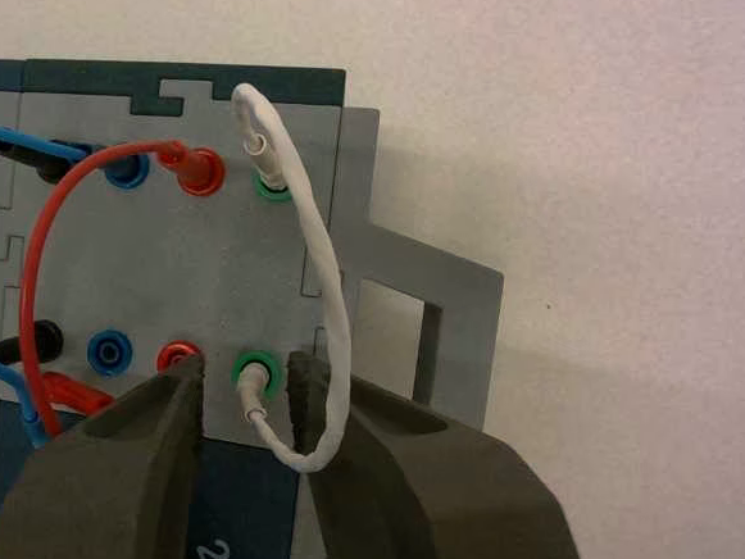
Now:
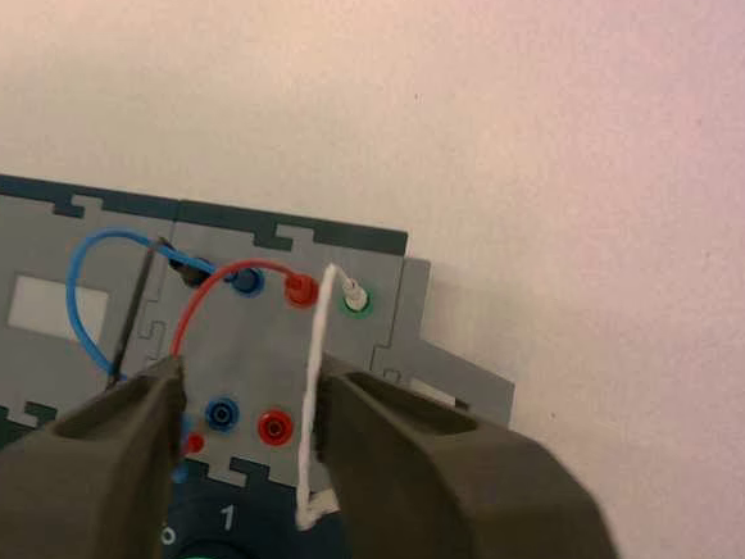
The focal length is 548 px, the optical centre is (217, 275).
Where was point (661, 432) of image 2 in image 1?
[682, 314]
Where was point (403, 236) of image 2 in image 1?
[338, 77]
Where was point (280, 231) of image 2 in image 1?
[165, 89]
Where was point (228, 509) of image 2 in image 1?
hidden
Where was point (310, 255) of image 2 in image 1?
[210, 120]
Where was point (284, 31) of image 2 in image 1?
out of view
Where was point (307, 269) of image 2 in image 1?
[206, 141]
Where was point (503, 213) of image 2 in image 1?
[481, 51]
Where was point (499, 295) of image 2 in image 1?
[478, 161]
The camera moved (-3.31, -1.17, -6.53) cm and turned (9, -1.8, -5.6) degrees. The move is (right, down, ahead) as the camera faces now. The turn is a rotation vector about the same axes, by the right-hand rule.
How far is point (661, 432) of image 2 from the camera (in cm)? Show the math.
Match in image 1: (682, 314)
Lens distortion: small
Corrected for the turn = (682, 314) rotated by (-9, 1.8, 5.6) degrees = (717, 454)
Shift in x = 717 − 661 = 56 px
Pixels from centre = 717 − 217 = 500 px
Depth = (focal length × move right − pixels from centre × move ahead) ÷ shift = (548 × (-3.31) − 500 × (-6.53)) ÷ 56 = (-1813.88 − (-3265)) ÷ 56 = 1451.12 ÷ 56 = 25.9 cm
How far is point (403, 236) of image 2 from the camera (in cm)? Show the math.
Match in image 1: (338, 77)
Lens distortion: small
Corrected for the turn = (338, 77) rotated by (-9, 1.8, 5.6) degrees = (365, 181)
Shift in y = 181 − 236 = -55 px
Pixels from centre = 181 − 275 = -94 px
Depth = (focal length × move down − pixels from centre × move ahead) ÷ shift = (548 × (-1.17) − (-94) × (-6.53)) ÷ (-55) = (-641.16 − 613.82) ÷ (-55) = -1254.98 ÷ (-55) = 22.8 cm
